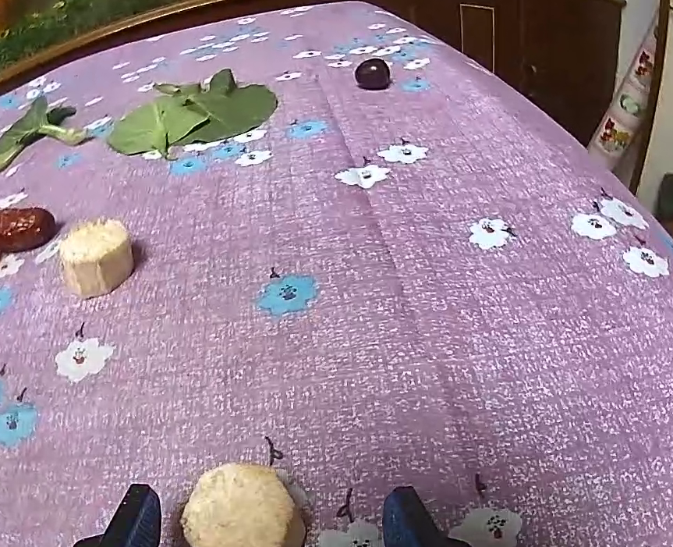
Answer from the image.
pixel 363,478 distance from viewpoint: 12.7 cm
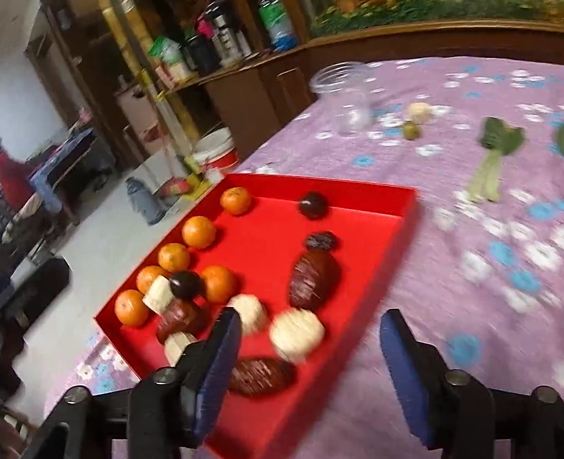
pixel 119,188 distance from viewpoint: 315.4 cm
